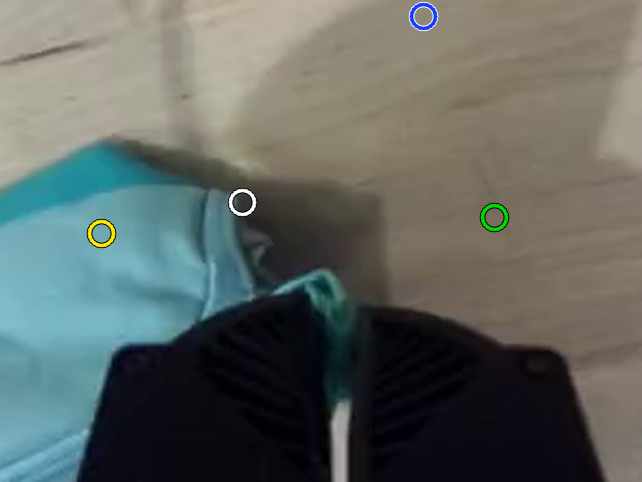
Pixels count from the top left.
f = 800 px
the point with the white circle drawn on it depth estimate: 25 cm.
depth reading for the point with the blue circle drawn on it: 22 cm.
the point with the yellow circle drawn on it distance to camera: 23 cm.
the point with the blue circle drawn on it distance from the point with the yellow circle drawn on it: 11 cm.
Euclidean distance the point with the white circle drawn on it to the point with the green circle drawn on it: 8 cm.
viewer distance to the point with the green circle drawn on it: 24 cm.
